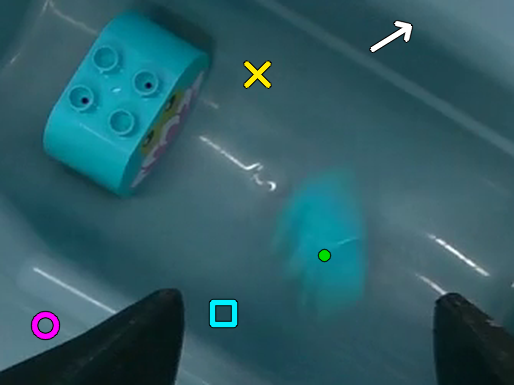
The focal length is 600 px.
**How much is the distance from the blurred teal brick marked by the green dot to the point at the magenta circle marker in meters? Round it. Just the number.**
0.12

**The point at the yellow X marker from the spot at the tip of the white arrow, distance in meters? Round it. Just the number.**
0.09

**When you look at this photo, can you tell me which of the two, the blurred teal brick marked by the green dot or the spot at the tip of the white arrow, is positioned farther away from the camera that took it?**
blurred teal brick marked by the green dot

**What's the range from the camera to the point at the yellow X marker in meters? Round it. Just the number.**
0.24

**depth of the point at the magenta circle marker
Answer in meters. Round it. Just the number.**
0.25

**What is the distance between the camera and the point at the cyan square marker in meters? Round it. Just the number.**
0.24

